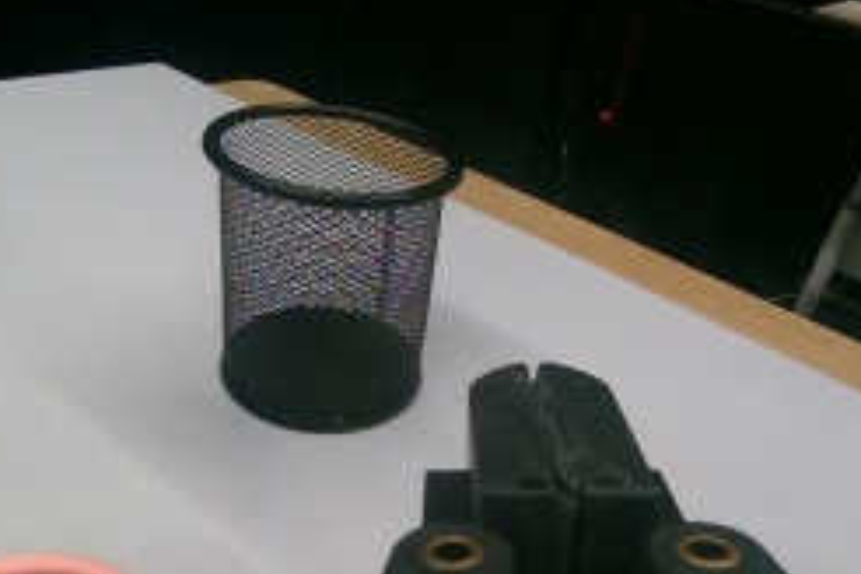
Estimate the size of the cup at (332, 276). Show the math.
Physical size ≈ 12.6 cm
Edges: (332, 106), (332, 432)
Size in the image = 432 - 106 = 326 px
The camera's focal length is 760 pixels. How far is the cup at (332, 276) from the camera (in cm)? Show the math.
Depth = focal length · physical size / size in the image = 760 · 12.6 / 326 = 29.4 cm
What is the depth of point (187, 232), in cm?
40.3
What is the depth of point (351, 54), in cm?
144.7
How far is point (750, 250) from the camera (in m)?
1.690
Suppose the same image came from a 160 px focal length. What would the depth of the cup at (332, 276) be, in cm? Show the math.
Depth = focal length · physical size / size in the image = 160 · 12.6 / 326 = 6.2 cm
